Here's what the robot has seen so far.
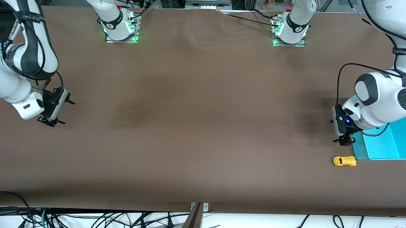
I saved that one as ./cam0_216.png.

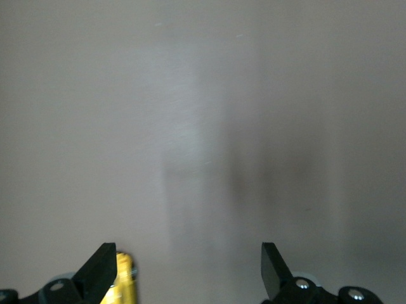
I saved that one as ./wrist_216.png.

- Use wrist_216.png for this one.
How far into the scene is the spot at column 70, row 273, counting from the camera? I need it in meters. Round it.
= 0.29
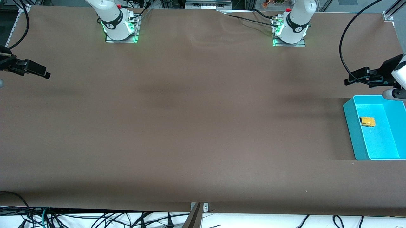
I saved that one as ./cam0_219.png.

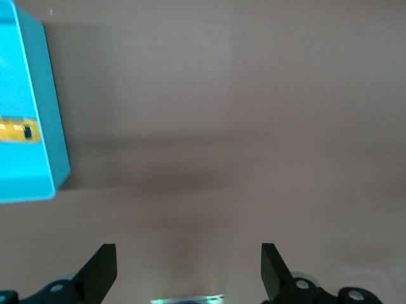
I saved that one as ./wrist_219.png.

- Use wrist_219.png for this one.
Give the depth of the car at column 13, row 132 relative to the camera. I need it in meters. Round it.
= 0.45
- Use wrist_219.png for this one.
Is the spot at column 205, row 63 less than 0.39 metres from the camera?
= No
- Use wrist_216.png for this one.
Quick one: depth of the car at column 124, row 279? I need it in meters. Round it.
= 0.28
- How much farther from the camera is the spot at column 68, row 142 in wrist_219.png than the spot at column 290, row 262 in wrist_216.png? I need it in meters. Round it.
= 0.24
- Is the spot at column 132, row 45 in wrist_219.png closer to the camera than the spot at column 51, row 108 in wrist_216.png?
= No
